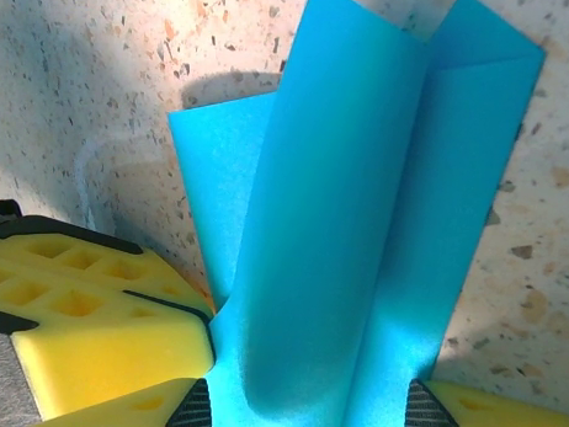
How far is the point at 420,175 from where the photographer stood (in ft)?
0.24

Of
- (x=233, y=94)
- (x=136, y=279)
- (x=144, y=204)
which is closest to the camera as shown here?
(x=233, y=94)

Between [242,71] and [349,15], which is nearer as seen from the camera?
[349,15]

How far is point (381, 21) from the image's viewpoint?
0.06 metres

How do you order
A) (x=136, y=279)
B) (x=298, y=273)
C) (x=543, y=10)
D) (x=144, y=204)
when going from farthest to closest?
1. (x=144, y=204)
2. (x=136, y=279)
3. (x=298, y=273)
4. (x=543, y=10)

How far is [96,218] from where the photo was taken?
6.88 inches

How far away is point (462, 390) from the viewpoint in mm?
80

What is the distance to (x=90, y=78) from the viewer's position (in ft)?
0.48

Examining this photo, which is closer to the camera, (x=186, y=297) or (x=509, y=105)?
(x=509, y=105)

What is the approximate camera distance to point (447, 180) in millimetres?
71

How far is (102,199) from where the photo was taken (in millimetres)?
165

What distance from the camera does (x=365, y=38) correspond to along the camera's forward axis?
0.206ft

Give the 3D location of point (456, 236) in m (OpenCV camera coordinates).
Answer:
(0.027, 0.004, 0.073)

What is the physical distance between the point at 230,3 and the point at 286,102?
0.03 meters

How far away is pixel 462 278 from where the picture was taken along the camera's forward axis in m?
0.08

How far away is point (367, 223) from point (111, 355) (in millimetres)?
63

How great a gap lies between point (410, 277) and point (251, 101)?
4.5 cm

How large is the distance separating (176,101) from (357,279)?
0.07 m

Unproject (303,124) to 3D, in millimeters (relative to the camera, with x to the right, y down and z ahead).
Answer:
(3, -13, 74)

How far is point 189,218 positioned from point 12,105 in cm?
12.0

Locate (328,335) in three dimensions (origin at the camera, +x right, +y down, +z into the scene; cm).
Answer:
(0.8, 2.2, 8.4)

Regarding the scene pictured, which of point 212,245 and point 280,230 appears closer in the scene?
point 280,230
